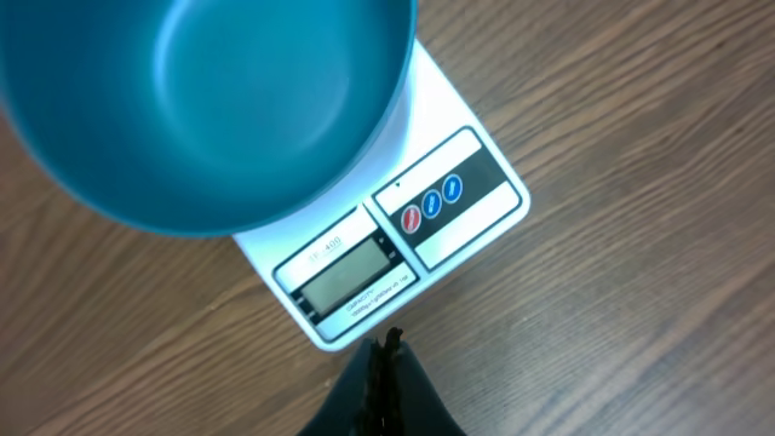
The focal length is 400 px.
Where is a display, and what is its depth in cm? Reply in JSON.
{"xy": [343, 279], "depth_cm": 22.9}
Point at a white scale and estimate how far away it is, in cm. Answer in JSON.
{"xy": [431, 195], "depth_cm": 22.3}
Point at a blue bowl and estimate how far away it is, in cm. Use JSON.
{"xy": [197, 108], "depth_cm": 21.4}
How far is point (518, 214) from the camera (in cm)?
22.5
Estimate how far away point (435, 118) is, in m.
0.22
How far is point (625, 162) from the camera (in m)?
0.23
